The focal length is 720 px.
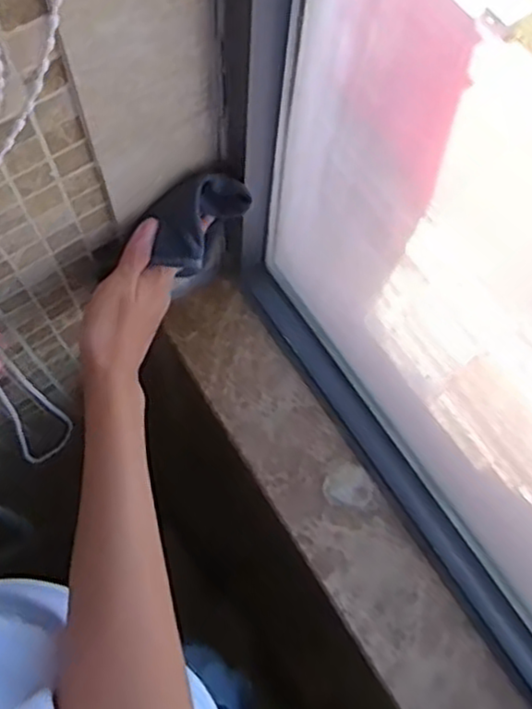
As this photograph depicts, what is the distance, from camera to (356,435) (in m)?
0.71

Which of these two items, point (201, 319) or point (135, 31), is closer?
point (135, 31)

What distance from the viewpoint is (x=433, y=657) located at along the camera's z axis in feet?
2.19

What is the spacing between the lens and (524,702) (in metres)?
0.67

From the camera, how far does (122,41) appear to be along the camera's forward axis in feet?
1.21

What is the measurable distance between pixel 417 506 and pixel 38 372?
1.249 feet

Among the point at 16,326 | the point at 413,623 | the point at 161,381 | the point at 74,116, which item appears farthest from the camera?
the point at 161,381

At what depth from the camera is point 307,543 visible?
0.68 metres

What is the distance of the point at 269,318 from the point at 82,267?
0.22 metres

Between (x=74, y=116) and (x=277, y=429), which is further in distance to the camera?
(x=277, y=429)

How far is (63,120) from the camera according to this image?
40.7cm

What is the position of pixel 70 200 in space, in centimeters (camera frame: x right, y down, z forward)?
(-13.8, -10.9, 48.6)

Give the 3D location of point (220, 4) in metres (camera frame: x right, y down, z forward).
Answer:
(-0.026, -0.201, 0.386)

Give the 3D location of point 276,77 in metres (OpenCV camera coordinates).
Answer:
(0.007, -0.182, 0.451)

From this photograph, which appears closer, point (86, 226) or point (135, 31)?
point (135, 31)

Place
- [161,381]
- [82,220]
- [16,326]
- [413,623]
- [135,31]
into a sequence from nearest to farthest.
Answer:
[135,31]
[82,220]
[16,326]
[413,623]
[161,381]

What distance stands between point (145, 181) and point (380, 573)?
39.6 cm

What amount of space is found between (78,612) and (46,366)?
312 millimetres

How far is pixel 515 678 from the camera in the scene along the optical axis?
0.67 metres

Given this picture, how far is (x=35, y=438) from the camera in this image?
90.6cm

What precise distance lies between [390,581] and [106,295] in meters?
0.36

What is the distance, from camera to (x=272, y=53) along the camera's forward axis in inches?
16.95

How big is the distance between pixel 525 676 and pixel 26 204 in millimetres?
548
